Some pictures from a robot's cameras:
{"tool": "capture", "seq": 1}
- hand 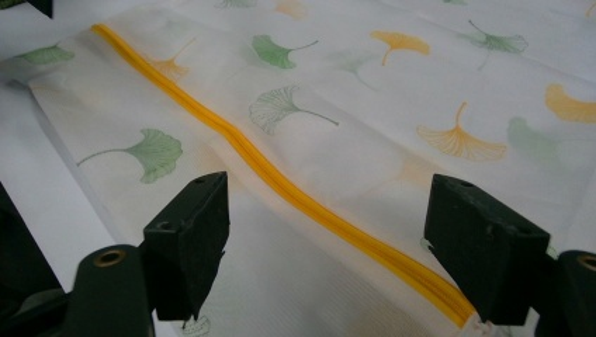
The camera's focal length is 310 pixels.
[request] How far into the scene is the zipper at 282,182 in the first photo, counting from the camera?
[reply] 17.9 cm.
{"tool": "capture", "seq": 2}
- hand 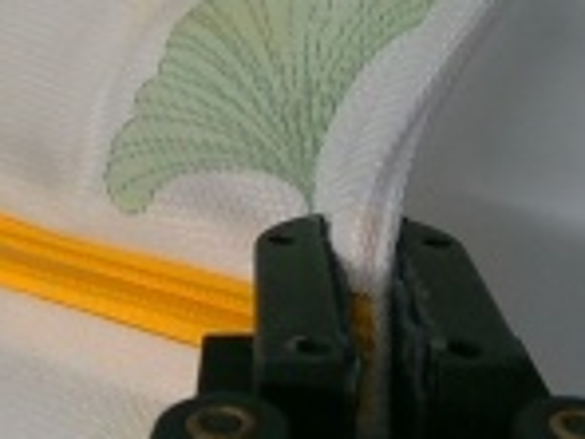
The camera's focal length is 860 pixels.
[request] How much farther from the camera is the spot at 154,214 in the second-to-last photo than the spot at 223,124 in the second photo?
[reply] 3.7 cm.
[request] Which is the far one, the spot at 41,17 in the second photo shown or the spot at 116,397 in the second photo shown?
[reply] The spot at 41,17 in the second photo shown.
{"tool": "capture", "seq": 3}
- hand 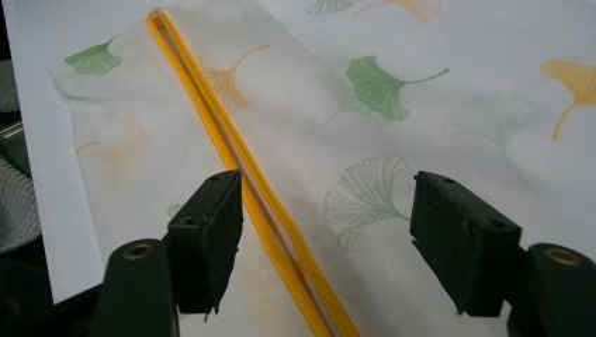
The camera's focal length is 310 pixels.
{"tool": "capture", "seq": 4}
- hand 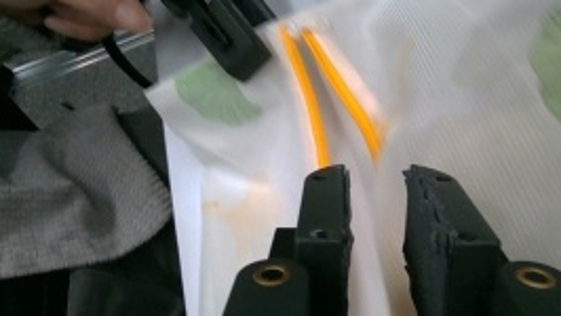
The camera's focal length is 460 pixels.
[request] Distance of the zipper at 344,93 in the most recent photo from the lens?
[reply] 24.0 cm.
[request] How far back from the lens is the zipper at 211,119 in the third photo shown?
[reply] 18.1 cm.
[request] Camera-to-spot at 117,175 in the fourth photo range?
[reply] 40.9 cm.
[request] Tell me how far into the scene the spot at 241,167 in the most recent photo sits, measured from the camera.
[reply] 25.6 cm.
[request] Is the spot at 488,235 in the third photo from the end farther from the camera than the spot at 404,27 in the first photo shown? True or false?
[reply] False.
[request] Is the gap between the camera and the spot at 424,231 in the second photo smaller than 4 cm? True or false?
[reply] False.
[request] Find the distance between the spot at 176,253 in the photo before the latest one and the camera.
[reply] 6.7 cm.
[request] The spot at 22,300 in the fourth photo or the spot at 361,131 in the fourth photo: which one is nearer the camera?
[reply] The spot at 361,131 in the fourth photo.
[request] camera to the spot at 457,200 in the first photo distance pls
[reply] 8.4 cm.
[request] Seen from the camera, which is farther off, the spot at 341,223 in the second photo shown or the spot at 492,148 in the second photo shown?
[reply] The spot at 492,148 in the second photo shown.
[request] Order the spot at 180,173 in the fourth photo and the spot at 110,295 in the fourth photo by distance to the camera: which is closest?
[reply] The spot at 180,173 in the fourth photo.
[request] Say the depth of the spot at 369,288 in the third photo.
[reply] 13.1 cm.
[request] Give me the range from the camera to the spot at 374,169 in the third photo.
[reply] 15.7 cm.
